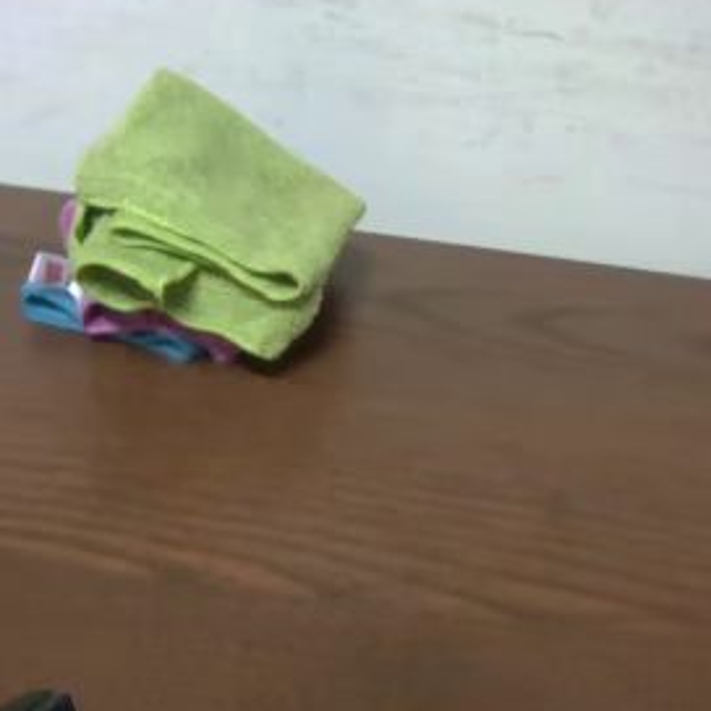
how wide the green cloth near (x=213, y=226) is, in cm?
Answer:
12.9
The green cloth near (x=213, y=226) is how far from the camera, in cm?
Answer:
40.5
